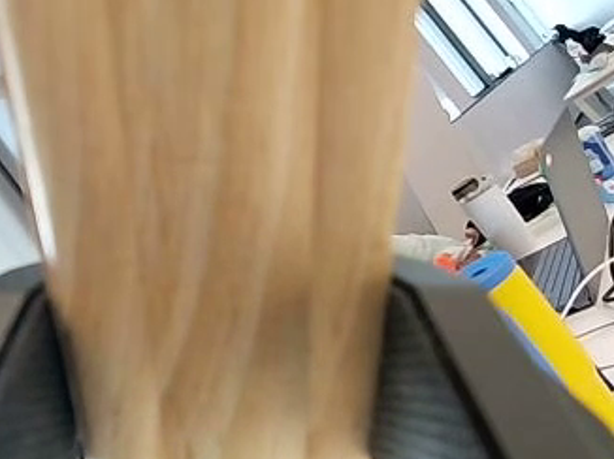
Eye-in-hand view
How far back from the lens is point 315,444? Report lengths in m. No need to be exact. 0.08
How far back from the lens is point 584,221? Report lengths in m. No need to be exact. 0.96
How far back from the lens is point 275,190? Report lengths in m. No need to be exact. 0.07
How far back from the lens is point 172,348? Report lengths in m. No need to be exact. 0.07
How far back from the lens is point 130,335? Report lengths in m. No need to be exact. 0.07
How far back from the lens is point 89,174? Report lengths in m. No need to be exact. 0.07
